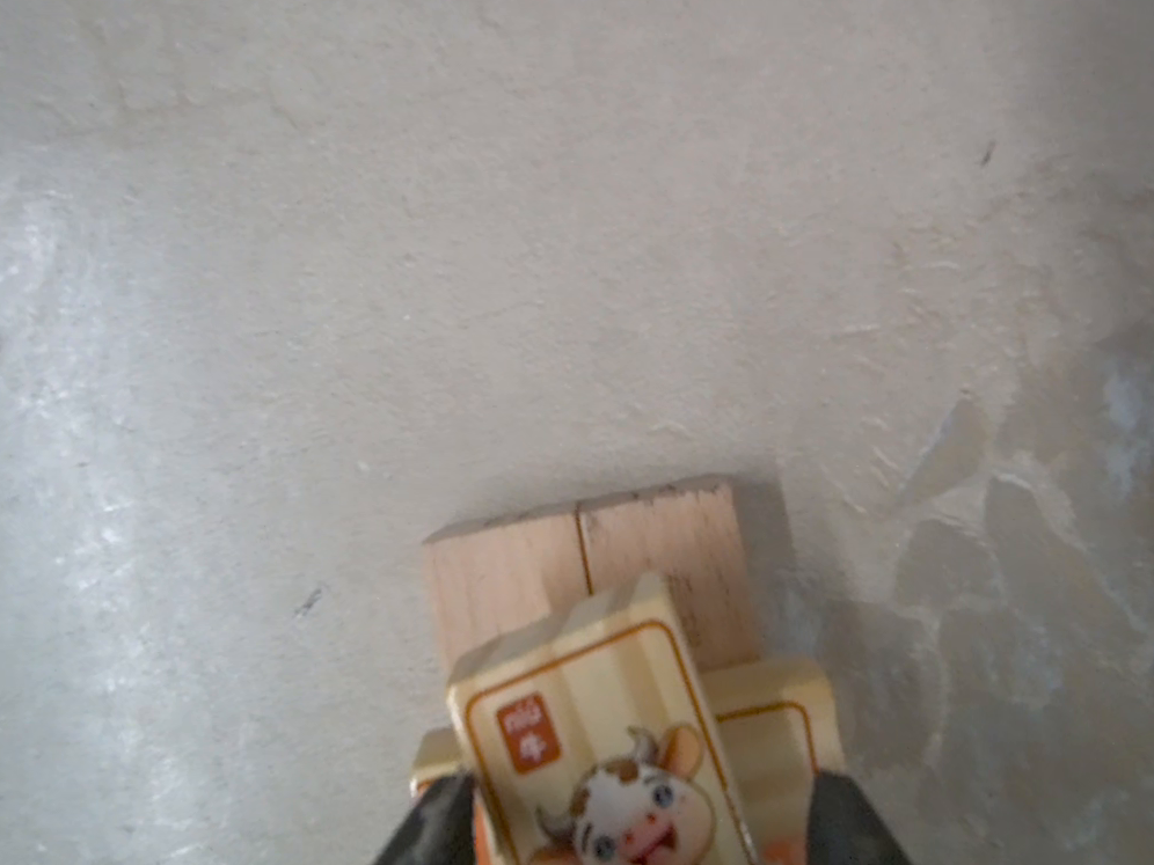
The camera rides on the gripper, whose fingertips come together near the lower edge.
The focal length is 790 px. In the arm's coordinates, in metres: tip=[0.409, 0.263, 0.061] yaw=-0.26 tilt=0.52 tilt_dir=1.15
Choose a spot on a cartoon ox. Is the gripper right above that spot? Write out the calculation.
Cartoon ox: at (635, 830)
Where the gripper would land: (633, 835)
Gap right in the picture ~ 0.000 m
Gap up in the picture ~ 0.001 m
Picture right, in the arm's axes = (cos(yaw), sin(yaw)) = (cos(-0.26), sin(-0.26)) = (0.966, -0.257)
Picture up, in the arm's axes = (-sin(yaw), cos(yaw)) = (0.257, 0.966)
Move = gap right * picture right + gap up * picture up = 0.000 * (0.966, -0.257) + 0.001 * (0.257, 0.966) = (0.000, 0.001) m
Target = tip + move = (0.409, 0.263) + (0.000, 0.001) = (0.409, 0.264) m
Length of the move = sqrt(0.000**2 + 0.001**2) = 0.001 m
Lined up (within 0.02 m)? 0.001 < 0.02, so yes
